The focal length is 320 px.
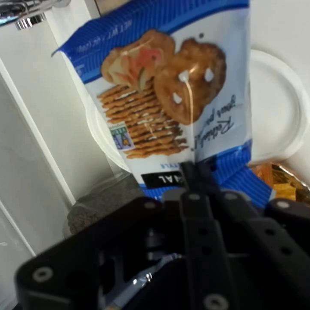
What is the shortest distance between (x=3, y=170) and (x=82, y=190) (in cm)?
14.5

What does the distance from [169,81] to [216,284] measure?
9.7 cm

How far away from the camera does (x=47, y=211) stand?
1.716 feet

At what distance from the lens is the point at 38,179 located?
0.504 metres

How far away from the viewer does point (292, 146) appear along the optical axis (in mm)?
373

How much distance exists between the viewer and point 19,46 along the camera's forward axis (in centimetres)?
44.5

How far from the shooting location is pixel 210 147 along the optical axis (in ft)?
0.528

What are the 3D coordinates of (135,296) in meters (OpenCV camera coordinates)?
(-0.005, 0.037, 0.082)

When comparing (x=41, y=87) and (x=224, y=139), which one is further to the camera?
(x=41, y=87)

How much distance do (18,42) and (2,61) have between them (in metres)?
0.040

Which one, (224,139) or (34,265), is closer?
(34,265)

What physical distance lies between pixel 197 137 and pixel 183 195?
0.123 feet

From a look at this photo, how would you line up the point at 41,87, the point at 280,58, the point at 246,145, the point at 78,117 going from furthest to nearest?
the point at 78,117
the point at 41,87
the point at 280,58
the point at 246,145

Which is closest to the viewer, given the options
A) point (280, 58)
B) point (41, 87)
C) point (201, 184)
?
point (201, 184)

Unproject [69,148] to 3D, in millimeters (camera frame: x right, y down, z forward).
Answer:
(-146, -11, 529)

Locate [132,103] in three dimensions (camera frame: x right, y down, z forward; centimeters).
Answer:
(-1.1, -2.5, 15.5)

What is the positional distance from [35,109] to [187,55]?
1.270 feet

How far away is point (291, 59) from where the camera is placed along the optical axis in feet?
1.082

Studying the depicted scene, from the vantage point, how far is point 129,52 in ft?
0.481

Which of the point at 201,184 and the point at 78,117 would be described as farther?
the point at 78,117

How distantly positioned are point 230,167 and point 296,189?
0.846 feet

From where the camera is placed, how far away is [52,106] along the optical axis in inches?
19.57

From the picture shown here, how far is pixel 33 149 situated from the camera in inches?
19.35
